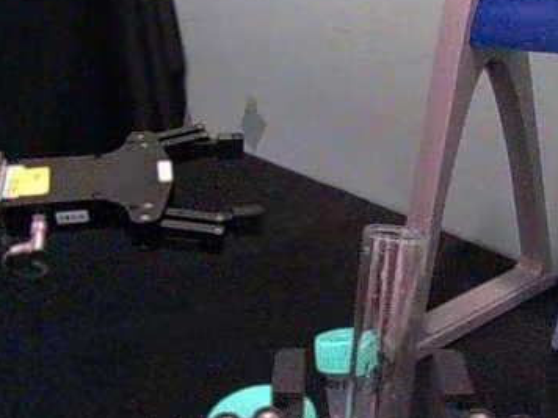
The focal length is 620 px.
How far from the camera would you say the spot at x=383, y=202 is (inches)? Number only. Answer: 26.5
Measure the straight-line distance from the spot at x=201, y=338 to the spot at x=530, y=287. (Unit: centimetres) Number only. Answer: 25.0
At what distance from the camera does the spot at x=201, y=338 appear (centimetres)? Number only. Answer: 45.9
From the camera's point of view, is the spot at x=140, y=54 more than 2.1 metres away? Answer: No
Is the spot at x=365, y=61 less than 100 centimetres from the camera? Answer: Yes
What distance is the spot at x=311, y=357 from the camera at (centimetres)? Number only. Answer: 42.8
